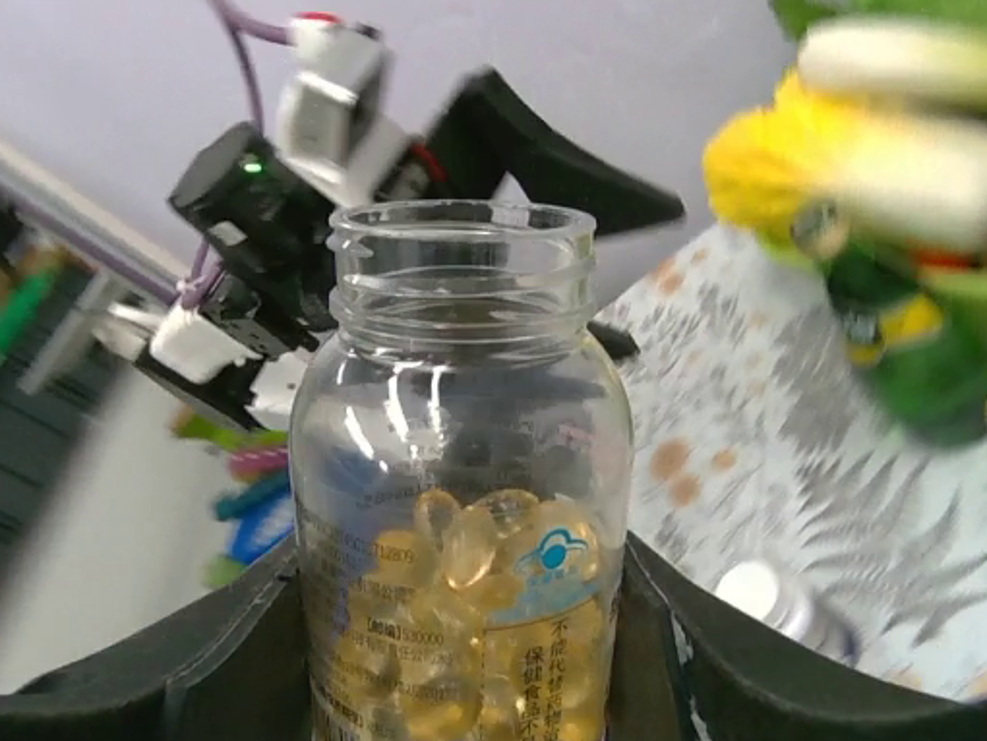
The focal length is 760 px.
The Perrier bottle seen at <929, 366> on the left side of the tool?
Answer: no
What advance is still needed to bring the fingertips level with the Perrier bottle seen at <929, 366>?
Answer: ~21.3 centimeters
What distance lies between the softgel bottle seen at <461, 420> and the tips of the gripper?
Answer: ~5.8 centimeters
